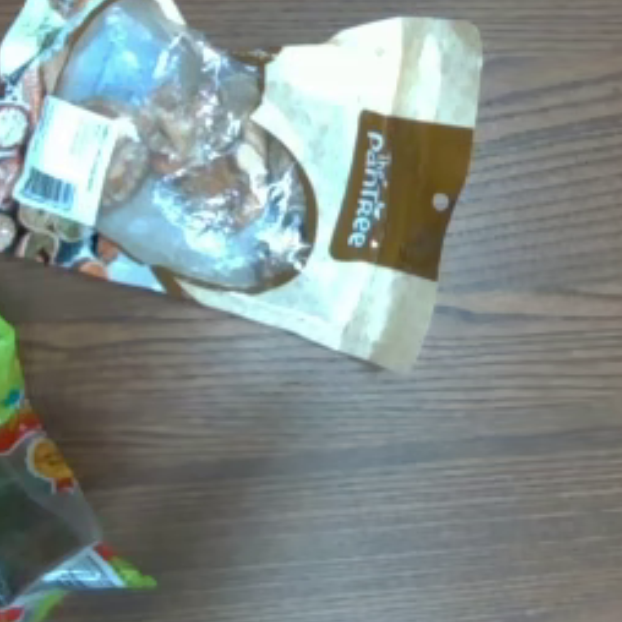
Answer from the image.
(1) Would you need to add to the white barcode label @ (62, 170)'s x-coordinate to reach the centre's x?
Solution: Yes
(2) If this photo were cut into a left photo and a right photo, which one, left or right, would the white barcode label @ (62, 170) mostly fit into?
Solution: Left
